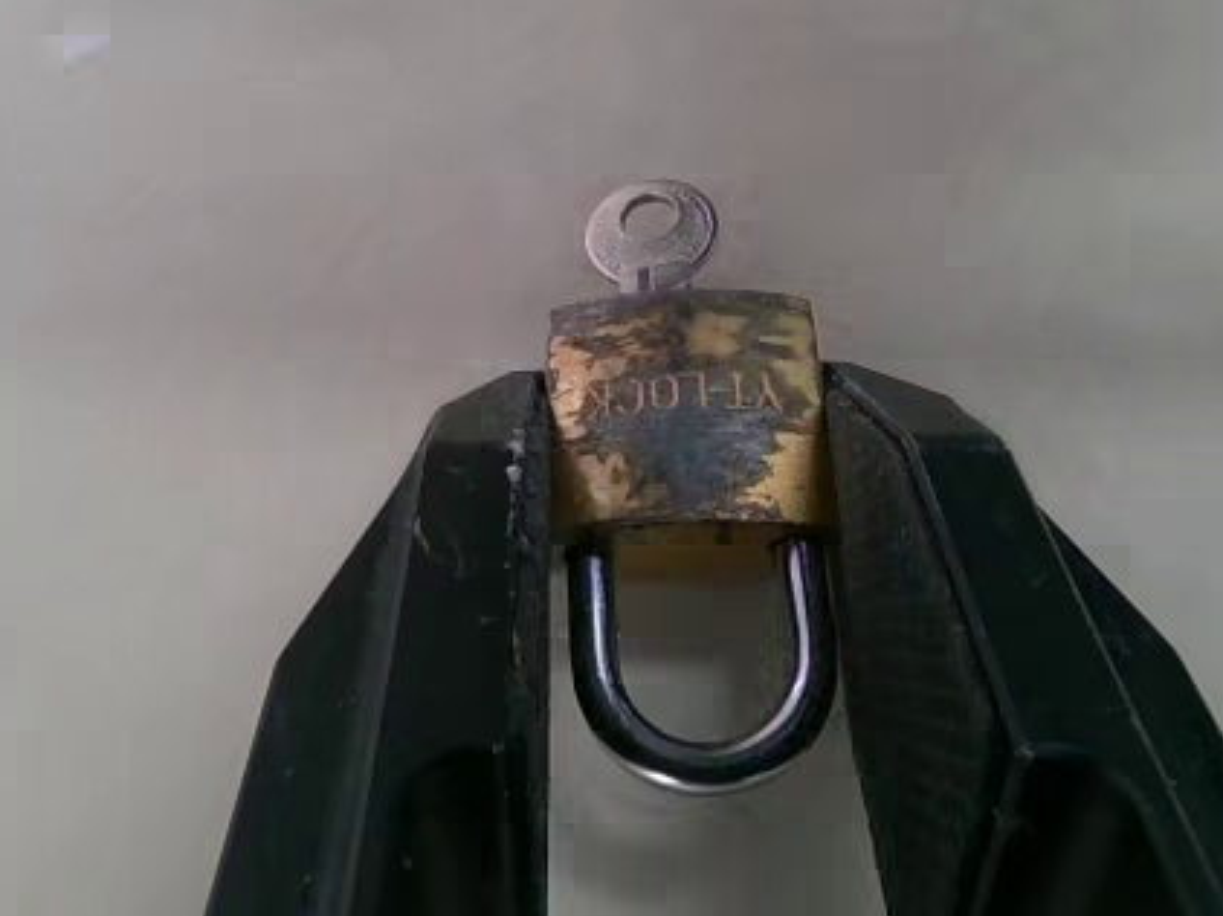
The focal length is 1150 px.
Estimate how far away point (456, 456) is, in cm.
7.8
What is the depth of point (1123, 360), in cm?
11.0
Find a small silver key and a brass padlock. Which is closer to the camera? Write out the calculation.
Small silver key: pixel (653, 233), depth ≈ 11.5 cm
Brass padlock: pixel (688, 415), depth ≈ 9.2 cm
Comparison: 9.2 < 11.5
Answer: brass padlock
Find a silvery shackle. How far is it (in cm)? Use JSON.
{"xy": [705, 700], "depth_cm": 9.5}
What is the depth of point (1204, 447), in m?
0.10
